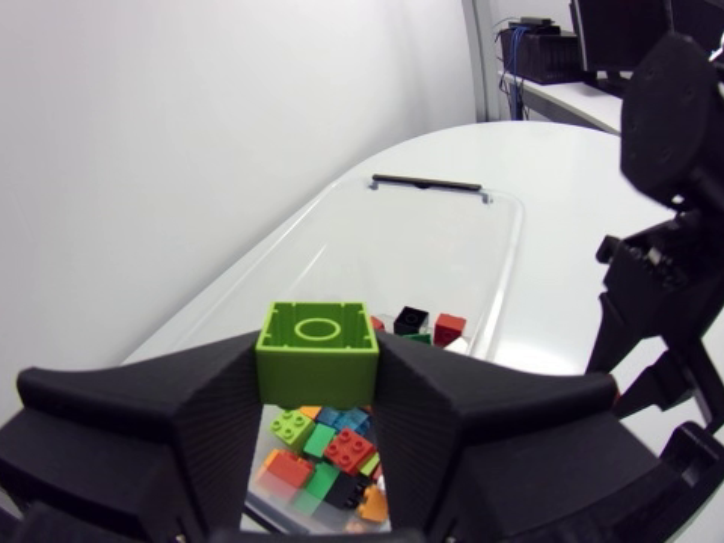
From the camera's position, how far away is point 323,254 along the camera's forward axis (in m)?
0.32

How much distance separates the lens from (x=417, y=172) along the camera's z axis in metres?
0.68

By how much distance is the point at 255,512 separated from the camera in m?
0.13

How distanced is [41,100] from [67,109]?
41 mm

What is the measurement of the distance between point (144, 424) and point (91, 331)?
0.52 meters

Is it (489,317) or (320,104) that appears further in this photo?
(320,104)

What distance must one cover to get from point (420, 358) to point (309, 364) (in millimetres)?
32

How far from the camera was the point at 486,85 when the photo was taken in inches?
30.46

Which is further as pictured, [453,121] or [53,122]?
[453,121]

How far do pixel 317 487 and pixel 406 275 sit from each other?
0.24 metres

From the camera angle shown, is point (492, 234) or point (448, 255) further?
point (448, 255)

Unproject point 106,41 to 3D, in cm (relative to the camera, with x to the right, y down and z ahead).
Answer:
(-32.7, -30.2, 27.7)

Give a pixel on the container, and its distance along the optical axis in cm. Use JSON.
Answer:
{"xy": [442, 248], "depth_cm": 33.4}

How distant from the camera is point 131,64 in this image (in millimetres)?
323

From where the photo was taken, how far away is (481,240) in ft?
1.00

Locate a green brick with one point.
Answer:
[319,347]

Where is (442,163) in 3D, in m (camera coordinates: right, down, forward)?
(0.176, -0.225, 0.689)

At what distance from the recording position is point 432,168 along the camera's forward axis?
2.238ft

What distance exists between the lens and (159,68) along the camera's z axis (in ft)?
1.17
